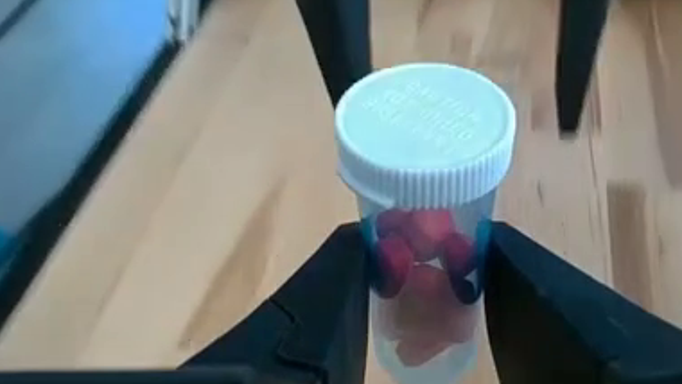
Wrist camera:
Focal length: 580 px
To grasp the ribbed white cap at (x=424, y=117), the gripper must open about 1.0 inches.
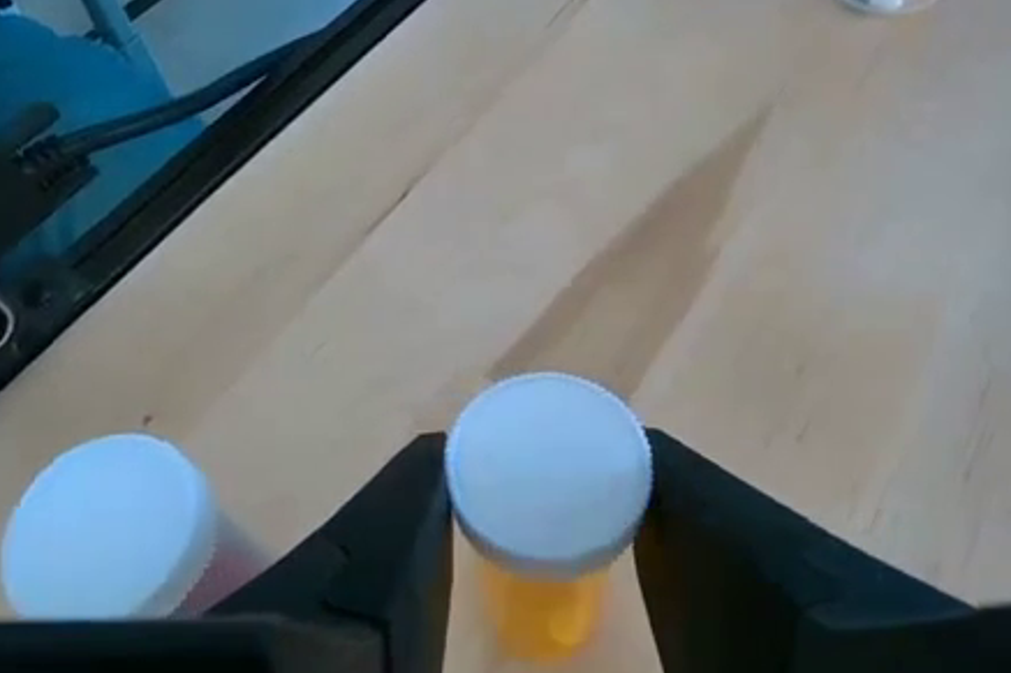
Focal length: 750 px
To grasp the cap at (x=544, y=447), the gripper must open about 1.0 inches.
